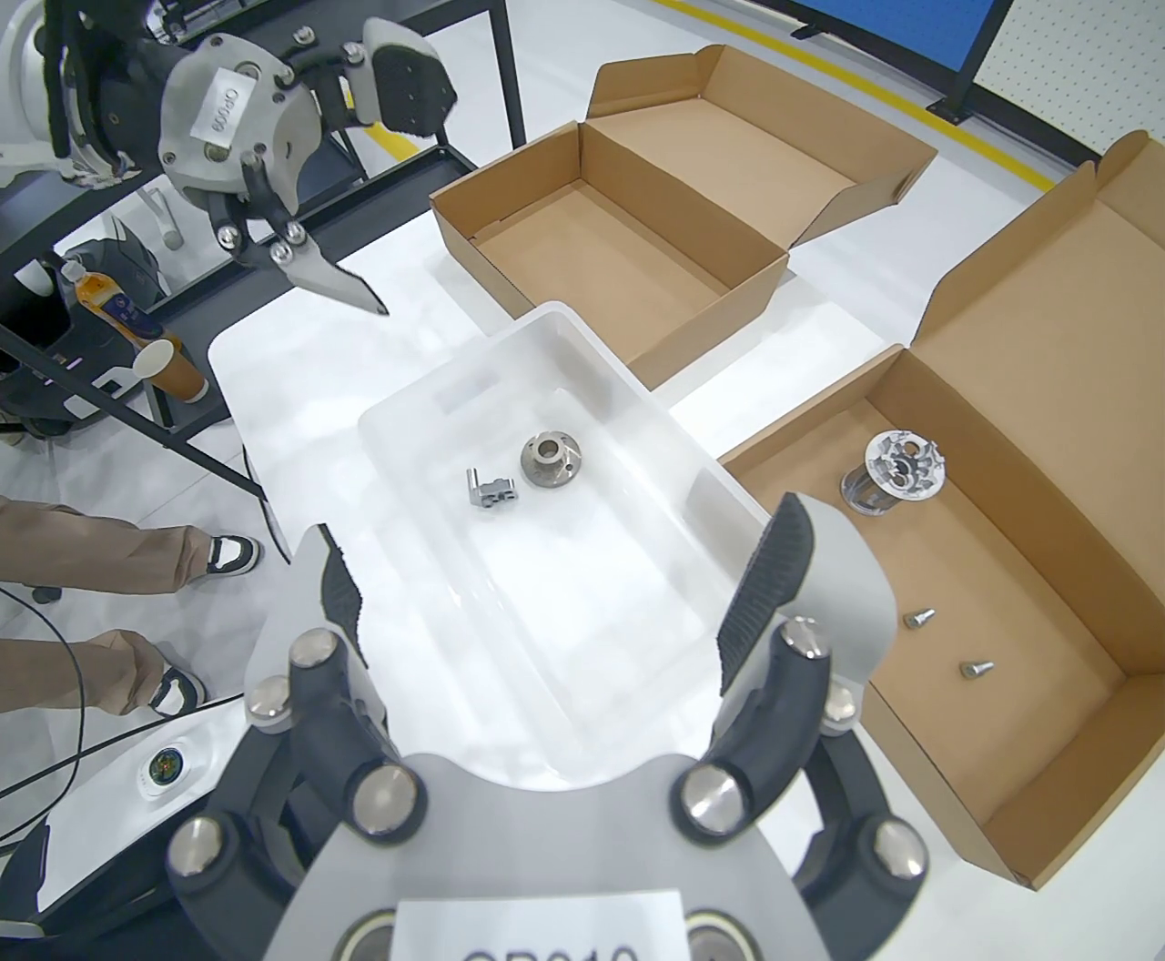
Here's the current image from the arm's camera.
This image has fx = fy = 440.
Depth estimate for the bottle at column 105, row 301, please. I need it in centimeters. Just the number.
67.8
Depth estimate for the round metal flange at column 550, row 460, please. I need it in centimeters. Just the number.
38.9
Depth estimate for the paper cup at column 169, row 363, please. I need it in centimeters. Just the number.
71.1
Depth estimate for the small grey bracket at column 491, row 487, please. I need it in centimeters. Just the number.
38.1
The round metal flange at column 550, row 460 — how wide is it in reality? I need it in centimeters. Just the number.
5.4
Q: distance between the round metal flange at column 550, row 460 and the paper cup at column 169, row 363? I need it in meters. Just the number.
0.765
